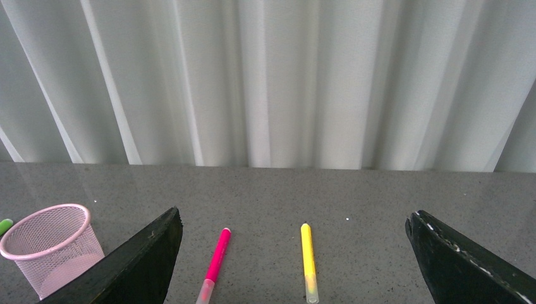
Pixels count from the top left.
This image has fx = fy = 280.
Input: Is the yellow marker @ (310,272) rightward of where the gripper currently is? Answer yes or no.
Output: Yes.
Input: How big is the gap between the gripper tips and the pink pen @ (211,280)?
Output: 313mm.
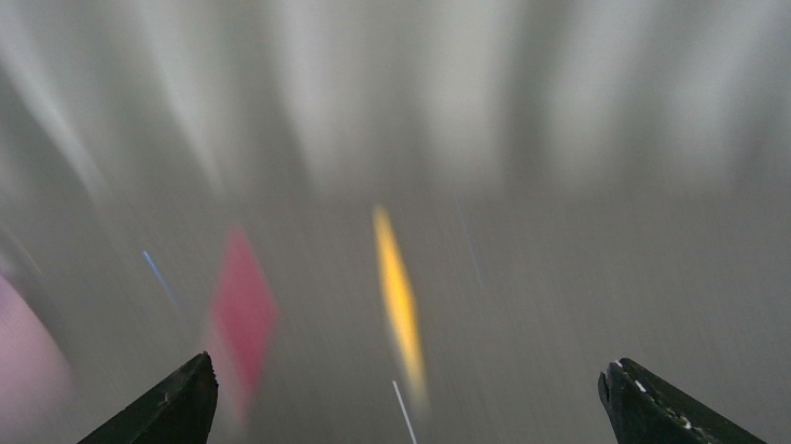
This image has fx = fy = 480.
Input: Is the yellow marker @ (406,334) rightward of where the gripper currently is? Answer yes or no.
Output: Yes.
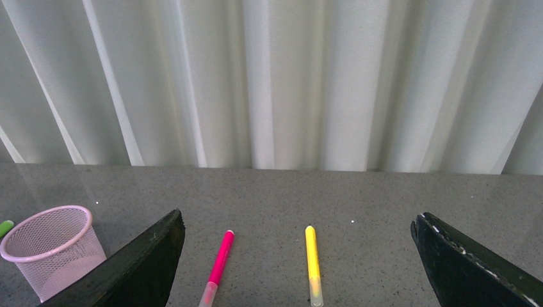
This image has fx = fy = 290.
Input: Is the yellow marker @ (316,291) rightward of where the gripper currently is? Answer yes or no.
Output: Yes.
